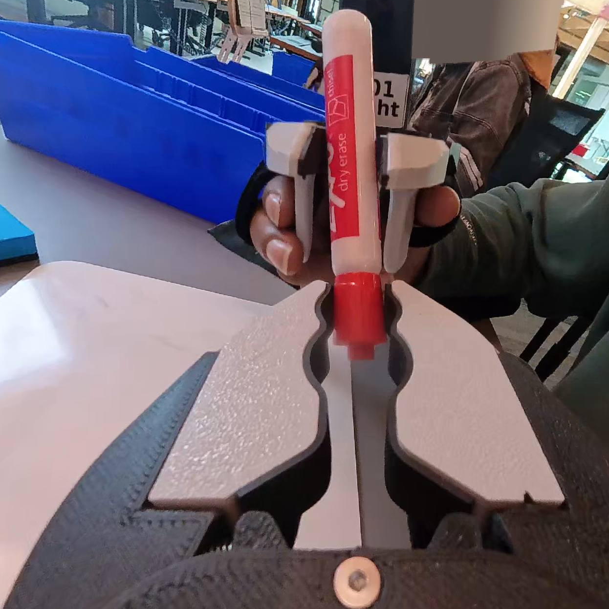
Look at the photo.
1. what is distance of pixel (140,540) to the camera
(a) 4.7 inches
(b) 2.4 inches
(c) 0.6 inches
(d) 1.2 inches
b
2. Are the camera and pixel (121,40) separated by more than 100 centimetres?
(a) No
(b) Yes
a
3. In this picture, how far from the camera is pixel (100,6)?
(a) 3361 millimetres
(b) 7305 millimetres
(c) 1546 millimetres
a
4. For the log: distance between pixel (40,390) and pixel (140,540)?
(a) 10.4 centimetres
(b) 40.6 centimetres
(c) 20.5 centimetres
c
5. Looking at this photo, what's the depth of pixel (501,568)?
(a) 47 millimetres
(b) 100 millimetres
a
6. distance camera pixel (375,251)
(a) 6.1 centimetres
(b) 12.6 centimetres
b
